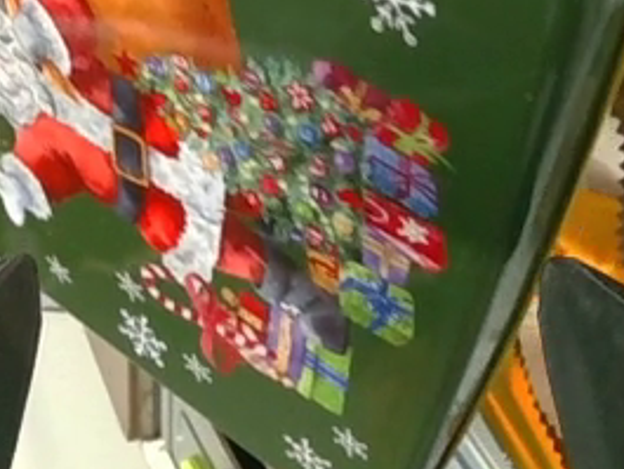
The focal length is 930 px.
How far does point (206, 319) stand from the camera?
0.209 metres

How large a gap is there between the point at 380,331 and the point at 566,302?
0.143 feet

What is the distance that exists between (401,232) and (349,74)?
29 millimetres

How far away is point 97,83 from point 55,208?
1.98 inches

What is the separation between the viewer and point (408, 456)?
0.190m

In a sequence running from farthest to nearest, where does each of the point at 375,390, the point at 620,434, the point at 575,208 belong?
the point at 575,208 > the point at 375,390 > the point at 620,434

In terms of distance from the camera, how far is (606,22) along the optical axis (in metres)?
0.117

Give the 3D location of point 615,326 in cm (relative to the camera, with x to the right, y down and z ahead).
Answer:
(3.8, 1.1, 11.8)

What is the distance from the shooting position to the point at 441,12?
0.126m

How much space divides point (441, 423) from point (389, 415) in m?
0.011

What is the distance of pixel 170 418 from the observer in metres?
0.861

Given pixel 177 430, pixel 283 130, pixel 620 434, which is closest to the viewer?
pixel 620 434

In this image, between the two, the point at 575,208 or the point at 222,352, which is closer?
the point at 222,352

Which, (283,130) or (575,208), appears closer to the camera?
(283,130)

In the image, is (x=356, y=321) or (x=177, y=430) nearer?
(x=356, y=321)

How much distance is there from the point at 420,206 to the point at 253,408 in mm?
86

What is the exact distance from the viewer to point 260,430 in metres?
0.220

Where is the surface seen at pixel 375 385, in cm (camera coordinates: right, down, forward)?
(1.2, 2.9, 18.3)

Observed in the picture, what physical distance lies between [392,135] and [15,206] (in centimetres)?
12.9

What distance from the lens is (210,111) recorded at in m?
0.168

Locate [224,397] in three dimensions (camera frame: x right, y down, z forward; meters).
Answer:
(-0.021, 0.038, 0.221)

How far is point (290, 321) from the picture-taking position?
189 mm

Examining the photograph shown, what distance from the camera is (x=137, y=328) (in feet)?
0.757
